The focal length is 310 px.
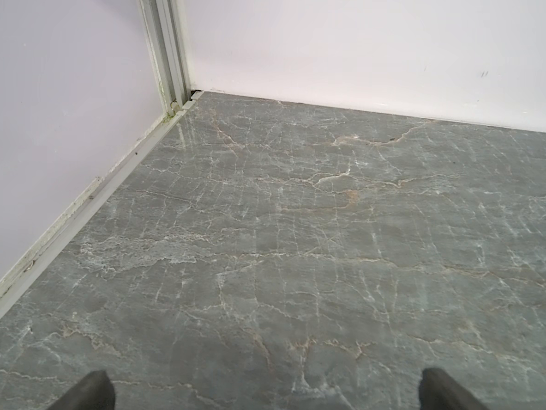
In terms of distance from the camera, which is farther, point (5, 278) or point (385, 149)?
point (385, 149)

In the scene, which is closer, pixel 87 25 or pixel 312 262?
pixel 312 262

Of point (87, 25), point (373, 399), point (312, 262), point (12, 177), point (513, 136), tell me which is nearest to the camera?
point (373, 399)

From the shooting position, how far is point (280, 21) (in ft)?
1.301

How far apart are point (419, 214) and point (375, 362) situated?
0.136 m

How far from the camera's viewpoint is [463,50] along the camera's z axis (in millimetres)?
370

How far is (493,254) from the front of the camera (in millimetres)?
245

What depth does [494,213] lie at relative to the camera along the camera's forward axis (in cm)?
27.6

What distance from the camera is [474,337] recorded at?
20.0 cm

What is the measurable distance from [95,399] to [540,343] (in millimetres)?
245

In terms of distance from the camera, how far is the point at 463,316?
210mm

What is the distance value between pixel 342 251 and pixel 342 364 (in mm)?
81

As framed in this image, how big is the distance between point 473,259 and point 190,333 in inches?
8.42

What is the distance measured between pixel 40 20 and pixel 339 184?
0.305 meters

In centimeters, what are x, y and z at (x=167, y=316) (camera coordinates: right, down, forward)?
(-7.2, 7.1, 20.7)

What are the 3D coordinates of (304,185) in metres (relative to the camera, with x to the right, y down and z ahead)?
(0.030, -0.017, 0.302)

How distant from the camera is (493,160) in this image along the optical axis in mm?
327

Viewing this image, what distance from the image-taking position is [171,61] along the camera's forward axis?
0.437 meters

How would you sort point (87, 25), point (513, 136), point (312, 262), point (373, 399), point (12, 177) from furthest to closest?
point (513, 136)
point (87, 25)
point (12, 177)
point (312, 262)
point (373, 399)

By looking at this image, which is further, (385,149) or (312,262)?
(385,149)

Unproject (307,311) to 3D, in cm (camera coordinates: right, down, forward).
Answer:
(2.3, 6.8, 21.1)

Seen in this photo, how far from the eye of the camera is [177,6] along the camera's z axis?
41.4 centimetres

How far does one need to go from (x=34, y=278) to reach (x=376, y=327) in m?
0.248
